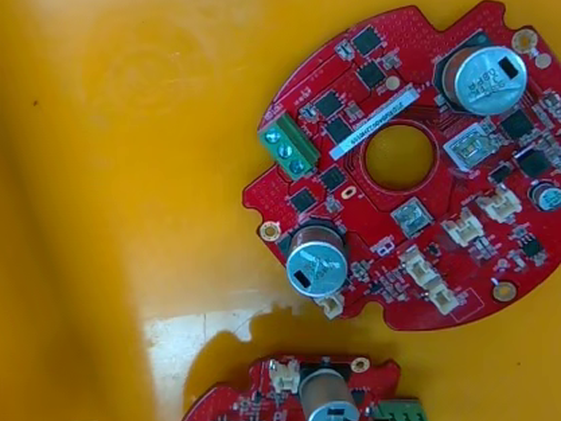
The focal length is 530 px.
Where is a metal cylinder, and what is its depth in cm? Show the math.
Position in the image: (479, 81)
Edge pixels: (484, 47), (484, 115)
Apparent size = 115 - 47 = 68 px
Actual size ≈ 1.5 cm
Distance from the camera = focal length * actual size / apparent size = 530 * 1.5 / 68 = 11.7 cm
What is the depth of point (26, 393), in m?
0.155
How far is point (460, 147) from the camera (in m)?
0.142
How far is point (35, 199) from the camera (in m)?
0.166
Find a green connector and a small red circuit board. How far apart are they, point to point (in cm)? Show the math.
Green connector: pixel (284, 140), depth ≈ 13.5 cm
Small red circuit board: pixel (406, 47), depth ≈ 13.9 cm
Difference across the image ≈ 4.1 cm
Depth difference = 13.9 - 13.5 = 0.4 cm
Distance = sqrt(difference across the image^2 + depth difference^2) = sqrt(4.1^2 + 0.4^2) = 4.1 cm
